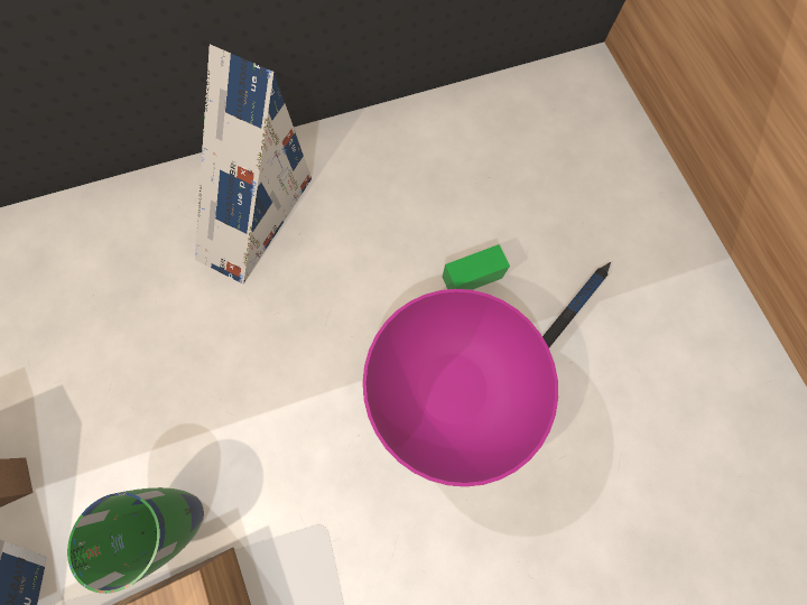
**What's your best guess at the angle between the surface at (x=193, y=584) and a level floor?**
about 0 deg

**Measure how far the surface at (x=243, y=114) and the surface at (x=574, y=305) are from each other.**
about 356 millimeters

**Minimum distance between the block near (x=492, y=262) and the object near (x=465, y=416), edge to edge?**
about 17 millimeters

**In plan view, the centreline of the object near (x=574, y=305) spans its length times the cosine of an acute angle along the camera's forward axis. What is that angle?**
about 41 deg

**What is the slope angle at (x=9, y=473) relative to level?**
about 90 deg

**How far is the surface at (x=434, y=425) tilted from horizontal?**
about 13 deg

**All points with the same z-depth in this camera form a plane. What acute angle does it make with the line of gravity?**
about 73 deg

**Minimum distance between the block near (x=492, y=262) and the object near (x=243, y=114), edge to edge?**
about 182 millimeters

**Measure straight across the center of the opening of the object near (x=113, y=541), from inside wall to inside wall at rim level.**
about 60 millimeters

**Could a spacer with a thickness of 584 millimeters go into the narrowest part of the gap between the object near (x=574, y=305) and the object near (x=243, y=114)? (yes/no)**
no

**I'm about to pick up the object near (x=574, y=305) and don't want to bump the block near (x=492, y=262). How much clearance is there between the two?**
about 68 millimeters

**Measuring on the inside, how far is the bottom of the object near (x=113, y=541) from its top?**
about 90 millimeters

